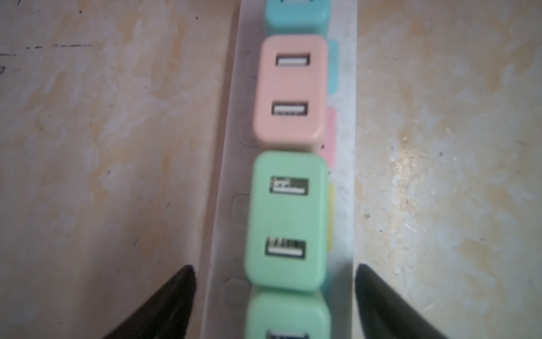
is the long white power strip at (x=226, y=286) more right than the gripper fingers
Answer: No.
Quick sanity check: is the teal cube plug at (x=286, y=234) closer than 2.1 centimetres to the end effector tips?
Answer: No.
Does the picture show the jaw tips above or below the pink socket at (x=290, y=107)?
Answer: In the picture, the jaw tips are below the pink socket at (x=290, y=107).
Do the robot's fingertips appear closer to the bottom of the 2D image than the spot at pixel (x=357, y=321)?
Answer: No.
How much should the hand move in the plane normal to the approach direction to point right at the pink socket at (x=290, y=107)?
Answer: Aligning the claw with the pink socket at (x=290, y=107) in the gripper's own frame takes 0.2 inches to the right and 3.0 inches up.
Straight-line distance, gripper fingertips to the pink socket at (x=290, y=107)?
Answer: The fingertips are 3.0 inches from the pink socket at (x=290, y=107).
